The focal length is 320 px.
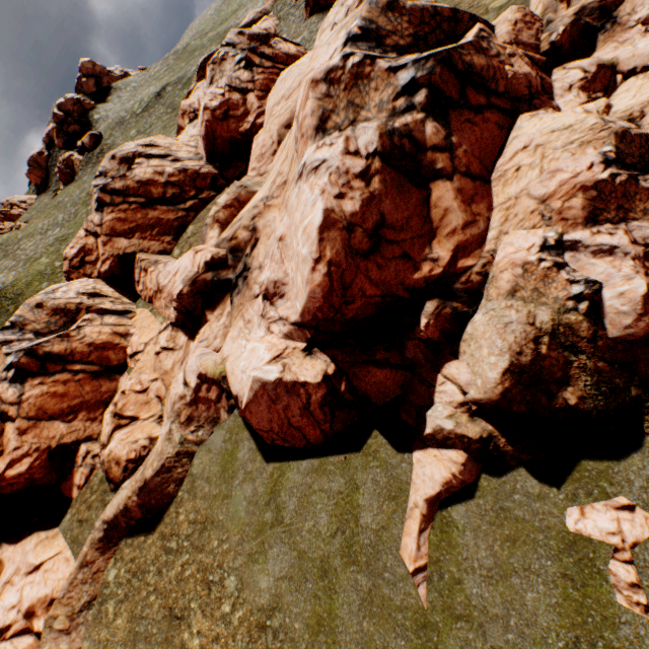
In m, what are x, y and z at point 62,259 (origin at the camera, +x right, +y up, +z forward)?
(-33.93, 8.47, 42.00)

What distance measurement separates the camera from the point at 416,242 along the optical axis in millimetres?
11039

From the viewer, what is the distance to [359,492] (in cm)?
1076

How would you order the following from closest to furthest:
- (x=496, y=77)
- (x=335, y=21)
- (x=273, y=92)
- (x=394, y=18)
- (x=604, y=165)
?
(x=604, y=165) < (x=496, y=77) < (x=394, y=18) < (x=335, y=21) < (x=273, y=92)

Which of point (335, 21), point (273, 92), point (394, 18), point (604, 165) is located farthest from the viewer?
point (273, 92)

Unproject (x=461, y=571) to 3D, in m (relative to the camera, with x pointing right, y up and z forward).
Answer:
(3.61, -6.48, 8.52)

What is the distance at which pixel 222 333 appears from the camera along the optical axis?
17.8 meters

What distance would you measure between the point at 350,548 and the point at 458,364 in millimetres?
6697

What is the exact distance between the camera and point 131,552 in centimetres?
1516

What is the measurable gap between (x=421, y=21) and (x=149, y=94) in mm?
63925

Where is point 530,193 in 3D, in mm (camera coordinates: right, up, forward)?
(6091, 3876, 9578)

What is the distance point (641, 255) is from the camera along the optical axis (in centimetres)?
789

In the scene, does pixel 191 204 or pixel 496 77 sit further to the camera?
pixel 191 204

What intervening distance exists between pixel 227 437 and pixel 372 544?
803 centimetres

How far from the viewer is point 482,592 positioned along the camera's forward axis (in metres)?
8.15

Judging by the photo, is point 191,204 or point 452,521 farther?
point 191,204

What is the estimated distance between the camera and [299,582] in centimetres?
1057

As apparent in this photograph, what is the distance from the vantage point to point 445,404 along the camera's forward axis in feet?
33.0

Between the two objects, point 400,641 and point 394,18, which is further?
point 394,18

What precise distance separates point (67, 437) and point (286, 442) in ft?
53.2

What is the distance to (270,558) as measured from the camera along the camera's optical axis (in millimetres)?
11461

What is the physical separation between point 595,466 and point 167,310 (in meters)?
24.0

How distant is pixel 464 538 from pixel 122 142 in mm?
71025
